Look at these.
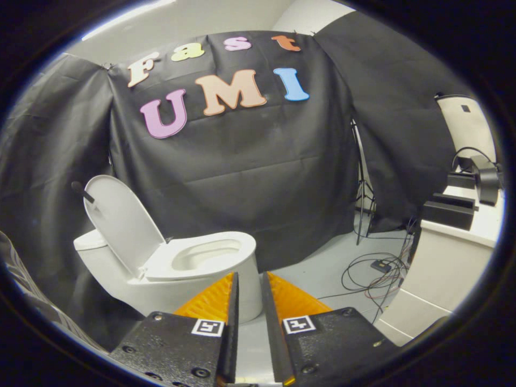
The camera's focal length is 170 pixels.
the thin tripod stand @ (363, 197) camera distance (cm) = 105.5
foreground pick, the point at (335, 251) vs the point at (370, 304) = point at (370, 304)
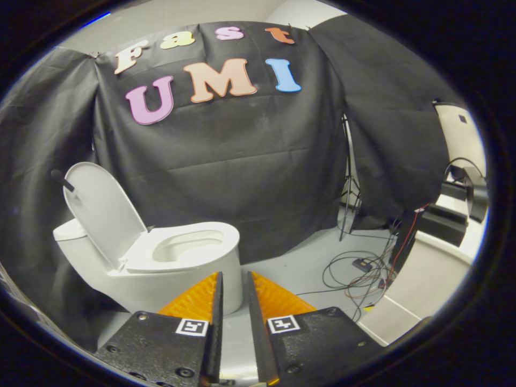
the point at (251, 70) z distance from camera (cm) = 67.2
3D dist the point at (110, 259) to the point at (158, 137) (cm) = 66.5
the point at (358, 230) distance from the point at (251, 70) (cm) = 144.4
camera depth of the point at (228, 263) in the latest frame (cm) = 52.2
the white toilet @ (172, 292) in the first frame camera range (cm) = 45.7
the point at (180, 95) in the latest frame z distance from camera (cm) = 65.3
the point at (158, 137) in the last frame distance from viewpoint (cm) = 69.3
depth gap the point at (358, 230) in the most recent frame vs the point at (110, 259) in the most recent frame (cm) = 79.4
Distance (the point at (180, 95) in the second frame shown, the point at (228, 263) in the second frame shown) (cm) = 87.1
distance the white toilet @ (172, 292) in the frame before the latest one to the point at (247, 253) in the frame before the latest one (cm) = 32.7
